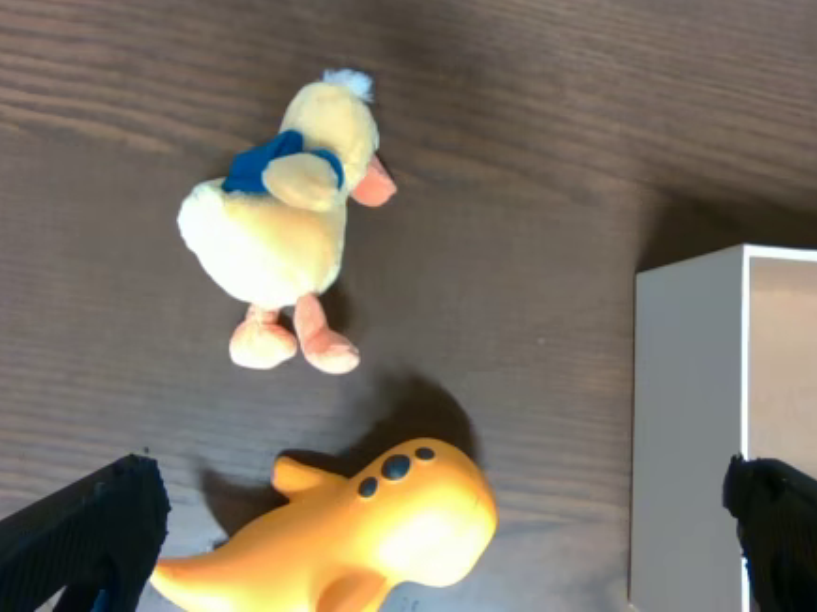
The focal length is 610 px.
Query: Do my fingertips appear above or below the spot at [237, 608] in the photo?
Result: Above.
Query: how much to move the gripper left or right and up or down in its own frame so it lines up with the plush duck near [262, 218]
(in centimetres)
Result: 8.0 cm to the left, 2.3 cm down.
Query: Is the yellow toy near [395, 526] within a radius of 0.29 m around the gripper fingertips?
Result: Yep.
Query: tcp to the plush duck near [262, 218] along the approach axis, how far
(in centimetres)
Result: About 18.2 cm.
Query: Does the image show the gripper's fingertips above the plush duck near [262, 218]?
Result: Nope.
